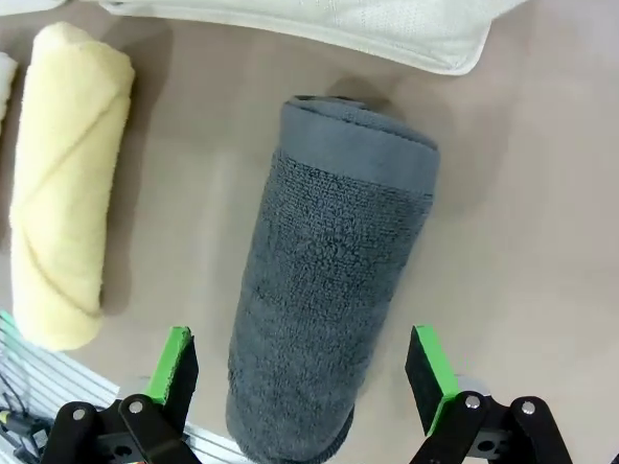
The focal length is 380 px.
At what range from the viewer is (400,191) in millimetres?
150

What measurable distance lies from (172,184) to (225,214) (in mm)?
45

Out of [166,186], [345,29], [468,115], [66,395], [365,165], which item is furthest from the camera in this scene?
[66,395]

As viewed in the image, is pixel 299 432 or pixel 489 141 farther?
pixel 489 141

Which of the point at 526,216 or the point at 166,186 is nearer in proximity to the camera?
the point at 526,216

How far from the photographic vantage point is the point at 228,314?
0.844 feet

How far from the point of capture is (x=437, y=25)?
137mm

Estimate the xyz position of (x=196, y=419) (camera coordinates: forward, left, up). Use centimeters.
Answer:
(28.3, 9.6, -15.8)

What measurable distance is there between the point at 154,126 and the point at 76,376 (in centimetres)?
47.5

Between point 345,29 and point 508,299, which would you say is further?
point 508,299

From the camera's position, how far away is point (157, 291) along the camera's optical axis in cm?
26.5

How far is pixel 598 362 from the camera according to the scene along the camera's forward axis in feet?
0.707

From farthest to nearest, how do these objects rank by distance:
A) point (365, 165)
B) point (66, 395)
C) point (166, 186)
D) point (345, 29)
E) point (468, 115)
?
point (66, 395), point (166, 186), point (468, 115), point (345, 29), point (365, 165)

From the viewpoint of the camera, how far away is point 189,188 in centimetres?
24.5

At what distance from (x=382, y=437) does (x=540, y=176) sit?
0.711 ft

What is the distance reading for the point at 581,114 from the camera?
7.48 inches

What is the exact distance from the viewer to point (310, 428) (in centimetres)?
17.9

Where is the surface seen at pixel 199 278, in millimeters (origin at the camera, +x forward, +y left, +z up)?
(256, 77, -32)

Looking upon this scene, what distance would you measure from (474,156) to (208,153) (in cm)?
16.7

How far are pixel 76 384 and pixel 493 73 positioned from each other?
668 mm

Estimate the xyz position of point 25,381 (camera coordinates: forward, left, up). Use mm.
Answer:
(533, 539, -279)

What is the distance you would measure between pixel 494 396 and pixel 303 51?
0.880ft

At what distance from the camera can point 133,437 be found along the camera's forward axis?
0.257ft
